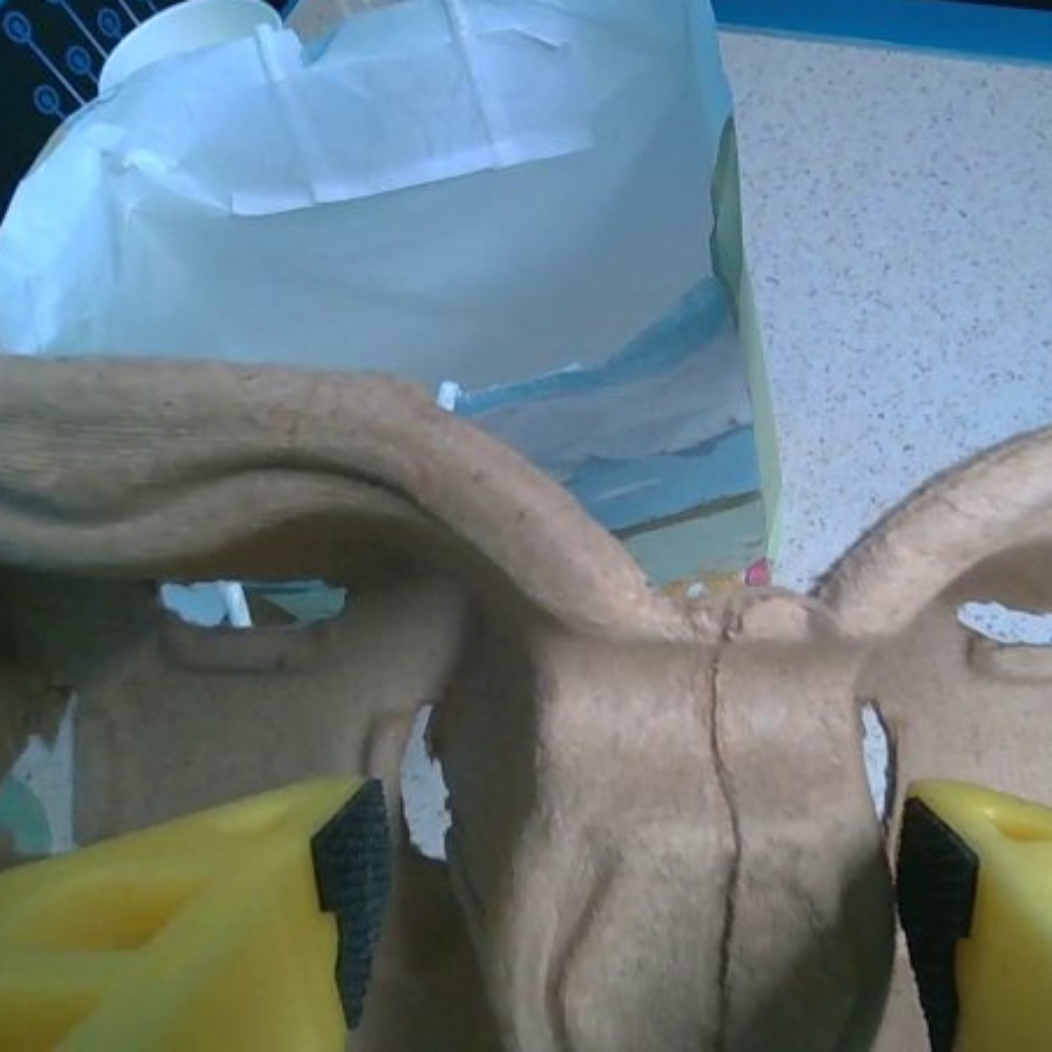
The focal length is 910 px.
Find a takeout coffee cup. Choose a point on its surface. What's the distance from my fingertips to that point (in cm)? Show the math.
Where the fingertips would meet: at (635, 825), depth ≈ 9.3 cm
Takeout coffee cup: at (217, 17), depth ≈ 41.7 cm
Ahead = object depth - fingertip depth = 41.7 - 9.3 = 32.4 cm
Right of the fingertips ≈ -19.0 cm
Down from the fingertips ≈ -25.5 cm
Distance = √(ahead² + right² + down²) = √(32.4² + (-19.0)² + (-25.5)²) = 45.4 cm
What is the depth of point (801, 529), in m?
0.464
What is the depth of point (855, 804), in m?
0.077
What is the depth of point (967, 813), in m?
0.080
